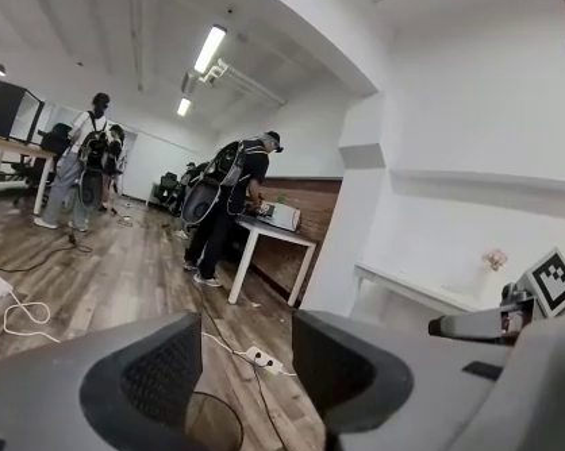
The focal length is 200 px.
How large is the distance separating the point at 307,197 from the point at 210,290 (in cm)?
151.5

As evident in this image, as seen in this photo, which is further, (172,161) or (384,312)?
(172,161)

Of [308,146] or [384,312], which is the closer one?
[384,312]

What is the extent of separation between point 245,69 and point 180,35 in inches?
53.22

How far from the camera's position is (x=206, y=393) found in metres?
0.727

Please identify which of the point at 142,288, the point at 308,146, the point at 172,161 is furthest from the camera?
the point at 172,161

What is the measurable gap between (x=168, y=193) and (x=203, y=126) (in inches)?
87.23

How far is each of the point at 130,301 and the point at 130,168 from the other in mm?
4985

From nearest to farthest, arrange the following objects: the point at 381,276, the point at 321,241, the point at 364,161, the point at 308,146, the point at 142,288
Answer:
the point at 381,276
the point at 142,288
the point at 364,161
the point at 321,241
the point at 308,146

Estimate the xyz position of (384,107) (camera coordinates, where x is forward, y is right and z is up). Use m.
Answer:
(1.432, 0.846, 0.920)

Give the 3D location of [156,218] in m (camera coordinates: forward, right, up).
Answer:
(3.956, -2.787, 0.137)

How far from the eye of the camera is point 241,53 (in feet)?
8.363

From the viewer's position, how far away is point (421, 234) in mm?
1382

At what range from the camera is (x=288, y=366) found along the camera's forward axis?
115.1 cm

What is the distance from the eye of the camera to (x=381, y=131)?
1429mm

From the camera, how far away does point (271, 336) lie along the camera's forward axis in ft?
4.673

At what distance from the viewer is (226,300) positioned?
1.734 meters

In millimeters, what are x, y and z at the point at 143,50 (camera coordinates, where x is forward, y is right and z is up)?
(2731, -2749, 3682)

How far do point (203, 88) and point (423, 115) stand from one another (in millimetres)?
4335

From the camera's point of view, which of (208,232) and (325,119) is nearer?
(208,232)

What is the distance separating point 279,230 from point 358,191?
81.8 cm

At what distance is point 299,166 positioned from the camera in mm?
2572

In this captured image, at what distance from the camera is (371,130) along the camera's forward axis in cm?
150.9
